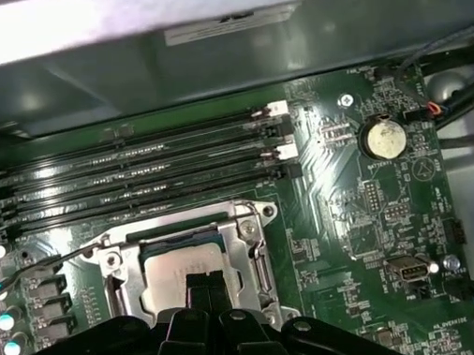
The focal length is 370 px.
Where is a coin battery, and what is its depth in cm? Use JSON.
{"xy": [383, 138], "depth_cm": 18.6}
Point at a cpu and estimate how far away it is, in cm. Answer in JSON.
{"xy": [176, 264], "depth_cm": 18.1}
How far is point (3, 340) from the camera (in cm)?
18.7
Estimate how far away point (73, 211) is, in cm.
18.8
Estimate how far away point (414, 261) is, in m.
0.183
